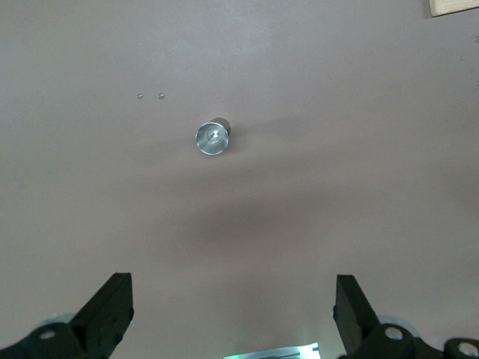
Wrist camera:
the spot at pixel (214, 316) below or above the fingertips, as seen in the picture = below
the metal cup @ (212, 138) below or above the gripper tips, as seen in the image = above
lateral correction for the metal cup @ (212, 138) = left
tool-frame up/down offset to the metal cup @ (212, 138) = up 4 cm
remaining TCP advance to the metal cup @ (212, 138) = 42 cm
